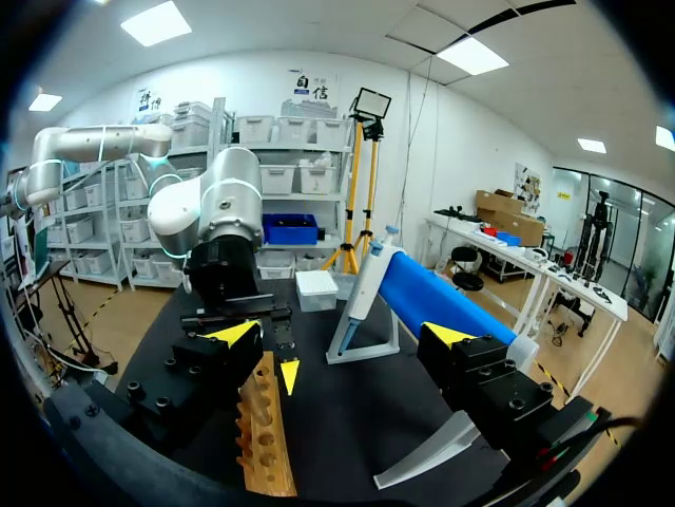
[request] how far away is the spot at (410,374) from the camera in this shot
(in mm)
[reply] Looks like 391 mm.
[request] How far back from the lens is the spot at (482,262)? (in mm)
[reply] Somewhere near 2786 mm.
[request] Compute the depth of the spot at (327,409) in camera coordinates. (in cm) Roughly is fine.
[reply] About 31 cm from the camera.
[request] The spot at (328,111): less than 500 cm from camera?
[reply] Yes
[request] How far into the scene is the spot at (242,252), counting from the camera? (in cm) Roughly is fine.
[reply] That's 20 cm.
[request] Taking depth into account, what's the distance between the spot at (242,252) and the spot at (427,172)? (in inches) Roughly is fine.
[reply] Around 112 in.
